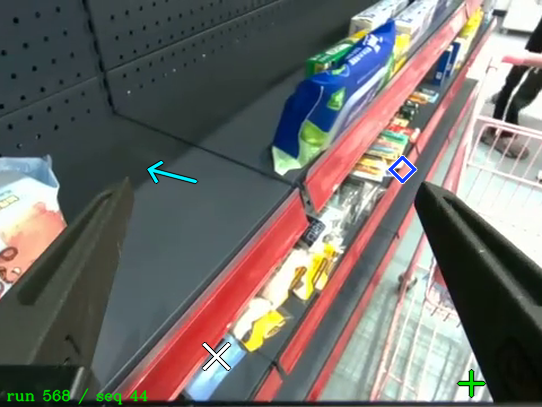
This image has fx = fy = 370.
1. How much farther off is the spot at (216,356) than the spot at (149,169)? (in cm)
21.4
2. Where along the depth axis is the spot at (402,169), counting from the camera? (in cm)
110.1
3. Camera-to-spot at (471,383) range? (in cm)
115.9
